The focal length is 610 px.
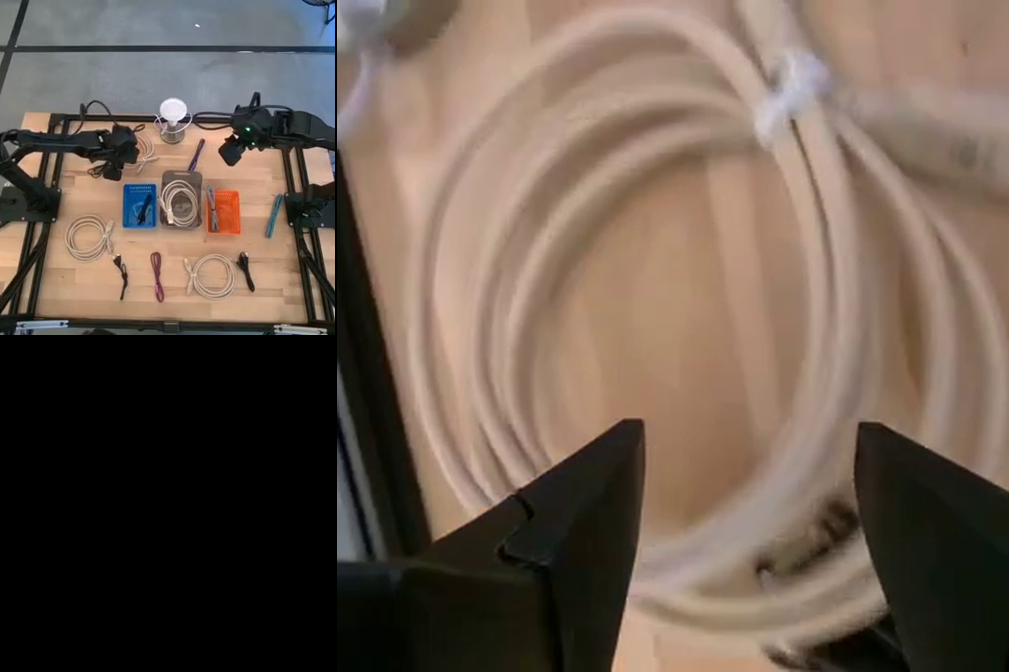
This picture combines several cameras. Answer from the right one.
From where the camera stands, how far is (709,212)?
157 millimetres

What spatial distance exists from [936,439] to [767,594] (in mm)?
56

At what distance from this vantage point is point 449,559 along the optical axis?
0.06 meters

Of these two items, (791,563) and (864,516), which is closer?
(864,516)

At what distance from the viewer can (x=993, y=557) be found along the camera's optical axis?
0.06m

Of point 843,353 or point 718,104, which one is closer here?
point 843,353

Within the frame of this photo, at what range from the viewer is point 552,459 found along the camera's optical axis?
19.9 cm

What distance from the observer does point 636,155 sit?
0.537 ft

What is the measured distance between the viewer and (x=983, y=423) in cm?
13.3

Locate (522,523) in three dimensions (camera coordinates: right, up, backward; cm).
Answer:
(-1.7, -2.1, -6.7)

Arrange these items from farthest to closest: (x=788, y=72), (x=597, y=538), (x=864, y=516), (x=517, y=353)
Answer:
(x=517, y=353)
(x=788, y=72)
(x=864, y=516)
(x=597, y=538)

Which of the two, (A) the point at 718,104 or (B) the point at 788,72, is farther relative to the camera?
(A) the point at 718,104

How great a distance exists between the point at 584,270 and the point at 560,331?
0.072ft

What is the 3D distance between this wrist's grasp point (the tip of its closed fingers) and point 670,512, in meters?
0.08

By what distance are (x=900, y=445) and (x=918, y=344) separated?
0.171ft

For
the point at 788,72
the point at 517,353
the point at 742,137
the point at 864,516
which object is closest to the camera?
the point at 864,516

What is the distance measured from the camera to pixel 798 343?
0.15 m

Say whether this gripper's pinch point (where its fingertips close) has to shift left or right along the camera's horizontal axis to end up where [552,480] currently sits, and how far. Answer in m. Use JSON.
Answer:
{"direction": "left", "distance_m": 0.029}

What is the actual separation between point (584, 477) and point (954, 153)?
10.4 cm

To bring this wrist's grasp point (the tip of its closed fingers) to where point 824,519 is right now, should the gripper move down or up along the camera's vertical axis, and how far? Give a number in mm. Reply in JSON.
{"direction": "down", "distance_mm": 26}

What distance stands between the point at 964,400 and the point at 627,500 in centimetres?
8.7

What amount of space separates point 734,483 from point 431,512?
0.434 ft

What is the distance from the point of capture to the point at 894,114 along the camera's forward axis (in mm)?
131

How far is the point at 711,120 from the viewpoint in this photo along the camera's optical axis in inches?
6.04

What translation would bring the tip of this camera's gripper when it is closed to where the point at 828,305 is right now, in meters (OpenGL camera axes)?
(0.019, 0.027, -0.018)

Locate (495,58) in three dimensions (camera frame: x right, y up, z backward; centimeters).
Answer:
(-5.3, 8.3, -18.3)

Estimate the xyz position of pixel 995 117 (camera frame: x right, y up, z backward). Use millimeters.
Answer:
(67, 45, -122)
